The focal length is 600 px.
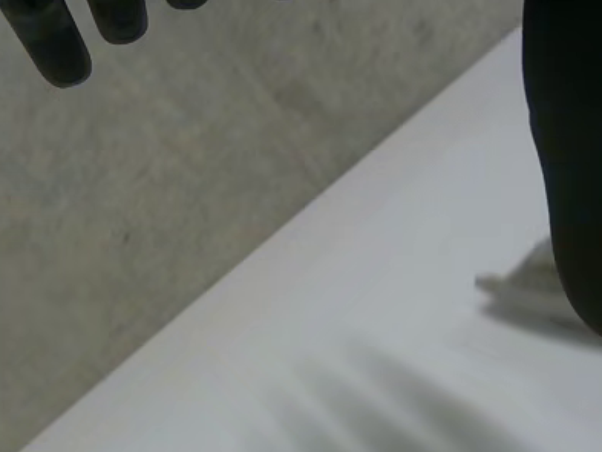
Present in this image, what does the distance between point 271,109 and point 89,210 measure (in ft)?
0.731

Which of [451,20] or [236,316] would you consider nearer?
[236,316]

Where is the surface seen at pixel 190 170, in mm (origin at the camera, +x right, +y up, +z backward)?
(-118, 59, -646)

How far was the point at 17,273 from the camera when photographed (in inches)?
23.57

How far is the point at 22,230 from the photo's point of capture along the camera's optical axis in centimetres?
59.6

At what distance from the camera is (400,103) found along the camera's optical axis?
0.723 metres

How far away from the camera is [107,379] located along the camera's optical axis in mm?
626

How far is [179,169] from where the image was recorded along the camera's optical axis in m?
0.642

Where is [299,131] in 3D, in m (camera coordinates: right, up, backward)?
(-0.002, 0.108, -0.684)

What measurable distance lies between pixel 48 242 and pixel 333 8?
401mm

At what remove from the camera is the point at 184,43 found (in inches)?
24.88

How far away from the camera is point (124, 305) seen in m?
0.637

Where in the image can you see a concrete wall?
(43, 255)

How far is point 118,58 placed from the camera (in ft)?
2.003

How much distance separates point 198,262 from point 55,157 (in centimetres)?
18.1

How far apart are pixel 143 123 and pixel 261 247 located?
183 mm
